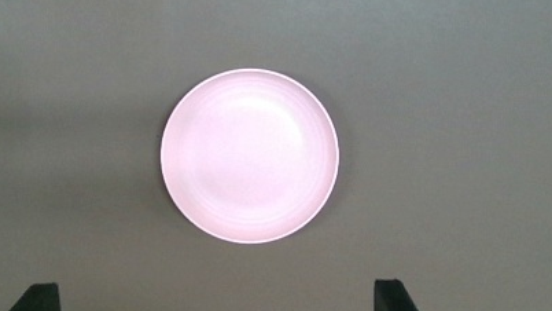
### width of the pale pink plate in centimeters? Use a full sentence.
The physical width of the pale pink plate comes out to 19.7 centimetres.

### Guess how far the pale pink plate is from the lens. Give it in centimeters. Use a full sentence.
In camera coordinates, the pale pink plate has a depth of 60.4 centimetres.

